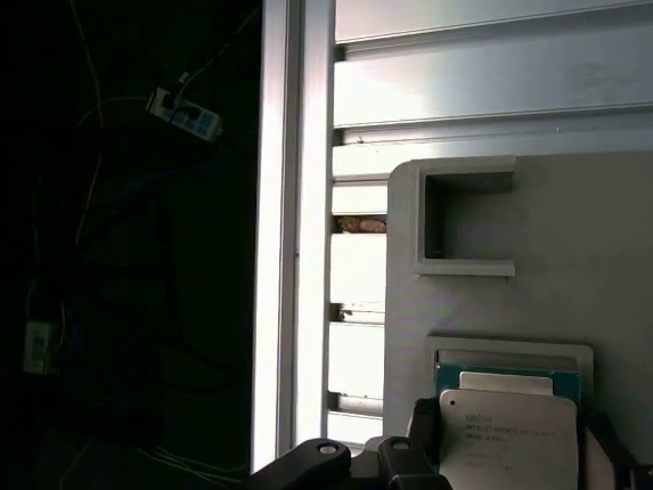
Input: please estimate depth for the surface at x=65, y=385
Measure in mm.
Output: Around 1449 mm.
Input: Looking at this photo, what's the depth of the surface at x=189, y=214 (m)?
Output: Around 1.224 m.
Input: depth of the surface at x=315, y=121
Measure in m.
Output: Around 0.218 m.
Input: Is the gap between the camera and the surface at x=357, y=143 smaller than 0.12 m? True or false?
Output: False.
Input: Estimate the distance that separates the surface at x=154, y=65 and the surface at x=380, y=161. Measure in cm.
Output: Around 134.8 cm.
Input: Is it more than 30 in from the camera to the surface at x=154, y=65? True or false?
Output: True.
